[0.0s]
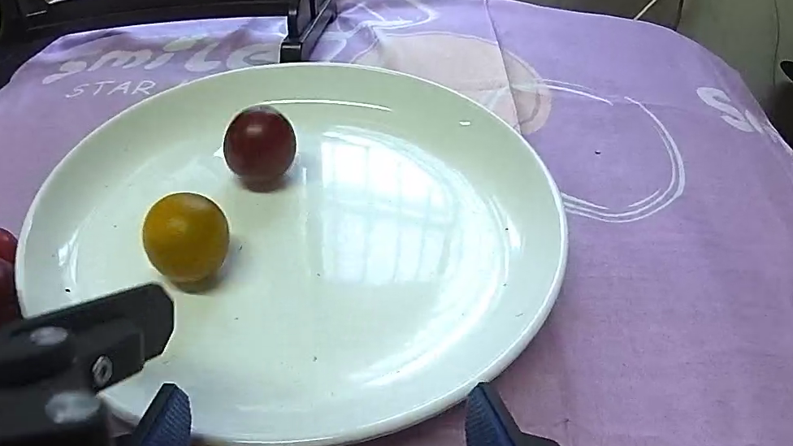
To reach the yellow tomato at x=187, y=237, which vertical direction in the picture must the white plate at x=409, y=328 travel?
up
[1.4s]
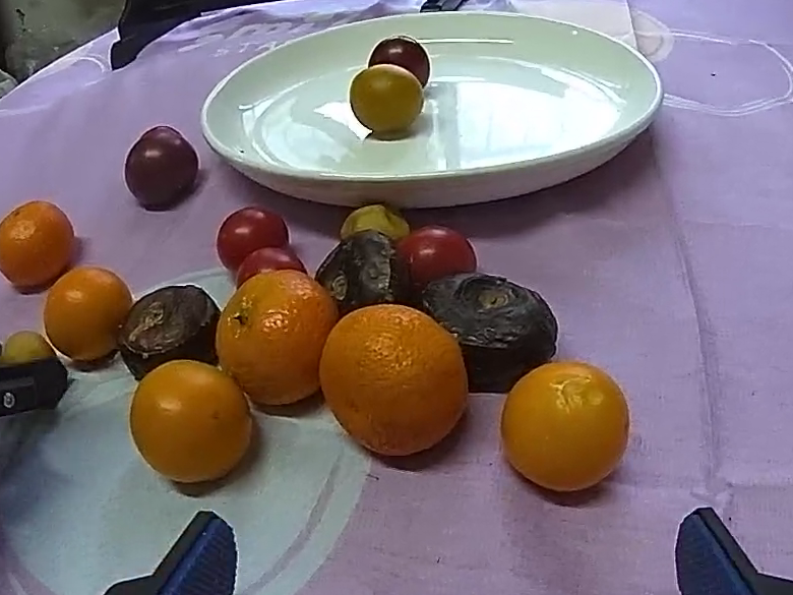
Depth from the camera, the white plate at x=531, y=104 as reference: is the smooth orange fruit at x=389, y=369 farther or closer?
closer
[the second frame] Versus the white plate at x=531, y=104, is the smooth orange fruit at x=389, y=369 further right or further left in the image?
left
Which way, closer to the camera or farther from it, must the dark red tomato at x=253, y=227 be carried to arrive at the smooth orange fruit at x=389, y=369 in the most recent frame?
closer
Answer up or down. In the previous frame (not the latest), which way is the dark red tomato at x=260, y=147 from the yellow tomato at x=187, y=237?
up
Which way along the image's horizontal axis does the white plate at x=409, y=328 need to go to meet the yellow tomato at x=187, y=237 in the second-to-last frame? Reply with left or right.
left
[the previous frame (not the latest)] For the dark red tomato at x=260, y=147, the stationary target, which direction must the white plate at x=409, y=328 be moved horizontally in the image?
left
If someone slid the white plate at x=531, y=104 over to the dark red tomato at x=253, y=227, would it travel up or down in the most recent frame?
down
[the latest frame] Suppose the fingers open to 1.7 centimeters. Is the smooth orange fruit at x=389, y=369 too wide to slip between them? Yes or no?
Yes.
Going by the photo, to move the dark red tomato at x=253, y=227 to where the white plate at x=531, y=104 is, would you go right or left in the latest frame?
right
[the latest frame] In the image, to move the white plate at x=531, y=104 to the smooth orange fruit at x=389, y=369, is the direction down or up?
down
